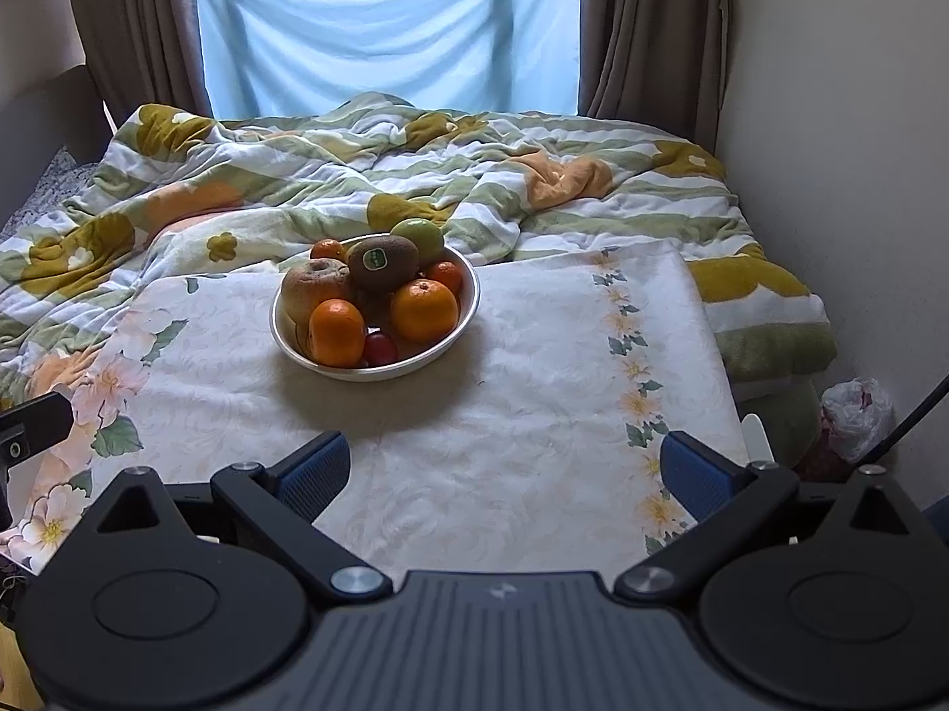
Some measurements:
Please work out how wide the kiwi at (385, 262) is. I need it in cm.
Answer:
It measures about 6.1 centimeters.
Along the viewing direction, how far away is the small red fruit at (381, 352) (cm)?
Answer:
It's 39.7 centimeters away.
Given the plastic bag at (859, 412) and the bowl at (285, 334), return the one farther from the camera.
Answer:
the plastic bag
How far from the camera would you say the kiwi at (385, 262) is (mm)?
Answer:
Around 412 millimeters.
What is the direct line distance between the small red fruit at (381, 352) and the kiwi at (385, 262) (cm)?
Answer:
Close to 7.6 centimeters.
